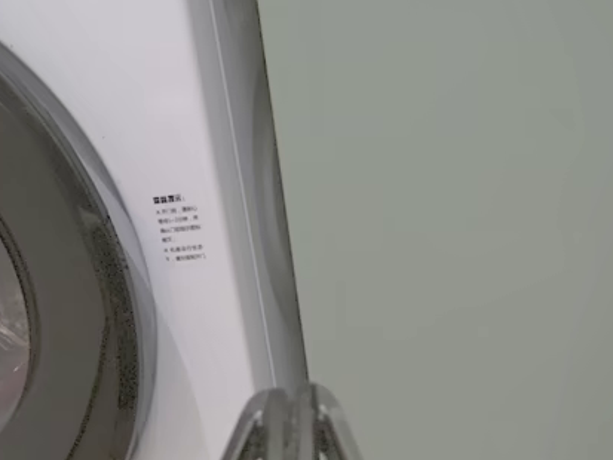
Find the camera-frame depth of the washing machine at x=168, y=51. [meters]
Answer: 0.470 meters
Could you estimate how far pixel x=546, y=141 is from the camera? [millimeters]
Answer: 467 millimeters
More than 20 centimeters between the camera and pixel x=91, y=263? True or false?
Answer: true
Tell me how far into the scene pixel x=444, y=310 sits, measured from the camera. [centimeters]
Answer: 50.5 centimeters
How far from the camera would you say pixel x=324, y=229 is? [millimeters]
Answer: 497 millimeters
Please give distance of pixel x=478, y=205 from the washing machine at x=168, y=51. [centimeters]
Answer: 22.5 centimeters
